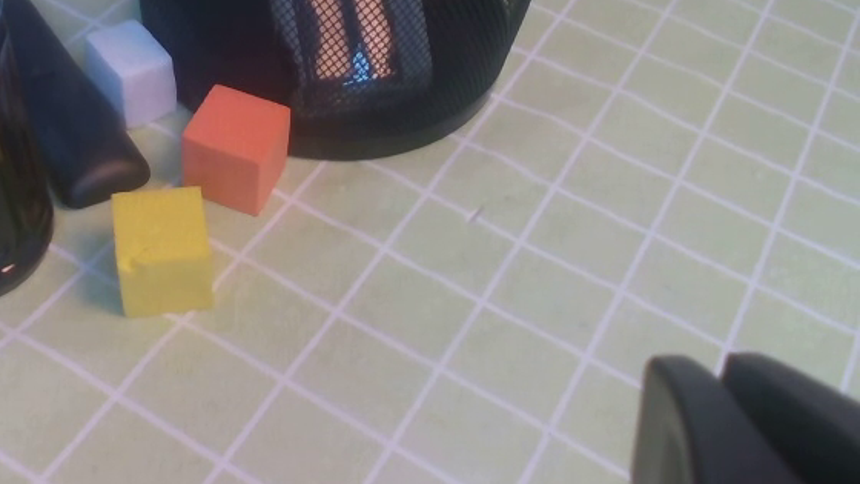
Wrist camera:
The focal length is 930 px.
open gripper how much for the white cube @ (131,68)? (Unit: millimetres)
about 35 millimetres
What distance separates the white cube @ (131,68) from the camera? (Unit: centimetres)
about 41.5 centimetres
